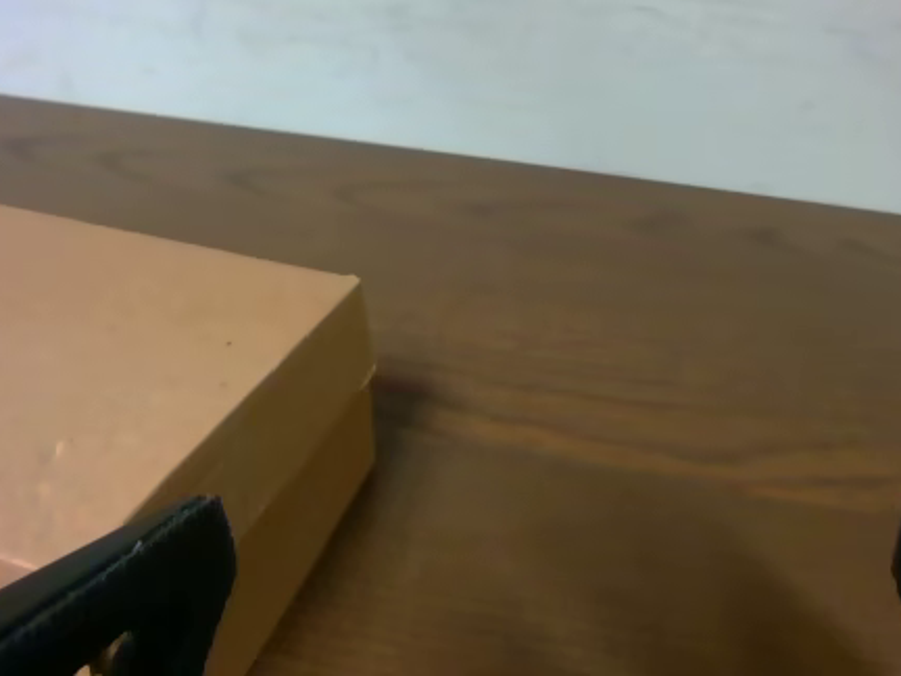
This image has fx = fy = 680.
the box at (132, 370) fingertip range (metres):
0.157
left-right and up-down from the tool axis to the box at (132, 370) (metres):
0.121 to the left / 0.029 down
